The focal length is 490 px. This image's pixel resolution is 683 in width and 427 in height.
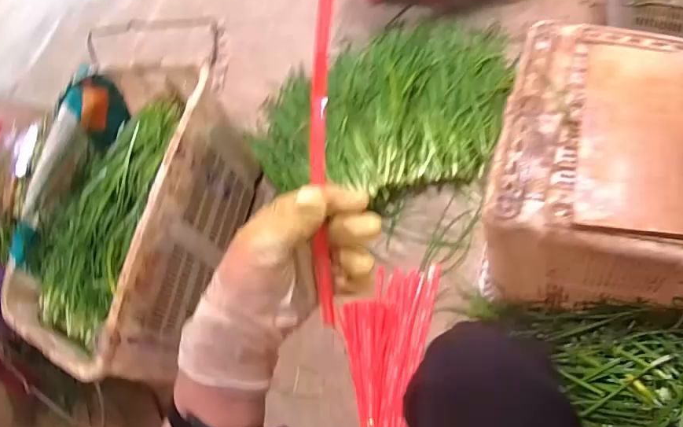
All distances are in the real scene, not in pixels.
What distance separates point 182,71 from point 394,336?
0.727 m

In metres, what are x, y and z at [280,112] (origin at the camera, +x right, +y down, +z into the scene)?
(-0.161, -0.246, 1.208)

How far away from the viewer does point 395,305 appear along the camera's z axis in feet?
3.224

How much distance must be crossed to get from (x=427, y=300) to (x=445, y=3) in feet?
2.818

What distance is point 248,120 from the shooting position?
1341 mm

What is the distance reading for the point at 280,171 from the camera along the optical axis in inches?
47.78

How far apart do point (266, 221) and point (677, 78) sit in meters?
0.624

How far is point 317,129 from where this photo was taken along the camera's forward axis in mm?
324

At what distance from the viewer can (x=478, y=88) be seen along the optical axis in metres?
1.086

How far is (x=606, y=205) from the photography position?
544mm

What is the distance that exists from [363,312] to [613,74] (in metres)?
0.661

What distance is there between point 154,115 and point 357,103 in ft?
1.660

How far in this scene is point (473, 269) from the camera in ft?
3.104

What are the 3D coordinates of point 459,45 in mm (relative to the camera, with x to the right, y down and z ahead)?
(300, -446, 1200)

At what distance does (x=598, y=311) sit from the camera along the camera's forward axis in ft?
2.372

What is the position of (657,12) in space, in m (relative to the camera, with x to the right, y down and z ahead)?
(0.636, -0.420, 0.782)

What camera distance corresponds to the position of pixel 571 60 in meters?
0.670
